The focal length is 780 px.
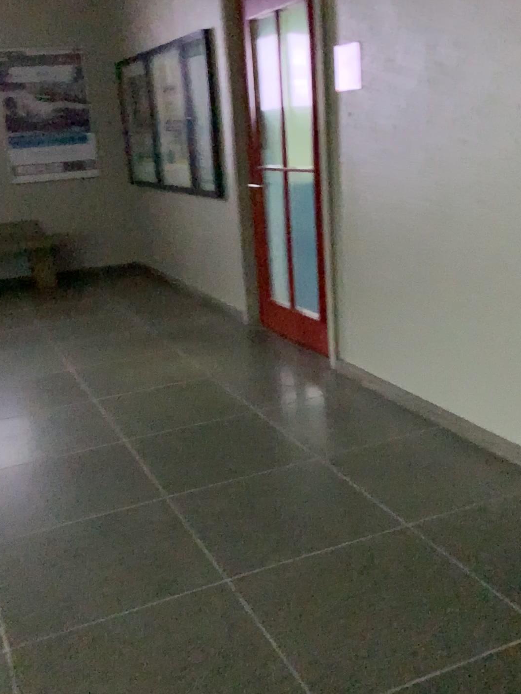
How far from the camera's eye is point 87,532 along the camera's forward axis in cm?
286

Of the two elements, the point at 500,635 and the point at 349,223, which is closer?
the point at 500,635

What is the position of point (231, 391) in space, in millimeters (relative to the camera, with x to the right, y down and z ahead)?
(-160, 247, 4223)

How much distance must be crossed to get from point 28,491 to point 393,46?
248 cm

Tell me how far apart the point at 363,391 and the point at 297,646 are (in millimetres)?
2053

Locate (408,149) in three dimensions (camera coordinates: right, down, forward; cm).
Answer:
(65, -88, 349)

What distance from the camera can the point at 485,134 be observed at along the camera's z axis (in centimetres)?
301

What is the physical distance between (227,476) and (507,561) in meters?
1.21

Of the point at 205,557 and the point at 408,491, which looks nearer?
the point at 205,557

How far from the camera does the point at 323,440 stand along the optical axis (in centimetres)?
351

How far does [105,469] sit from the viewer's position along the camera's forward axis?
339cm

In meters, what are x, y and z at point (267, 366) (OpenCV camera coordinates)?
(0.04, 0.12, 4.63)

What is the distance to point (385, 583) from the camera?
7.90 ft

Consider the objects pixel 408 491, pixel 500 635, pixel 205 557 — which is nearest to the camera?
pixel 500 635

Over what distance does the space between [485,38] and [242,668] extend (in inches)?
92.4

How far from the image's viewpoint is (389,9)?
11.3 feet

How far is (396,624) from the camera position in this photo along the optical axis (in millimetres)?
2206

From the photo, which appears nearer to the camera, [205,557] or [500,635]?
[500,635]

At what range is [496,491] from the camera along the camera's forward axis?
2936 mm

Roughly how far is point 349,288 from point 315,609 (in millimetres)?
2235

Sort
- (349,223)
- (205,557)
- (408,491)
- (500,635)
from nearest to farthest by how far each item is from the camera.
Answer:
1. (500,635)
2. (205,557)
3. (408,491)
4. (349,223)

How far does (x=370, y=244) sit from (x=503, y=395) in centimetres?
112

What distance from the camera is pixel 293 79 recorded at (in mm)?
4504
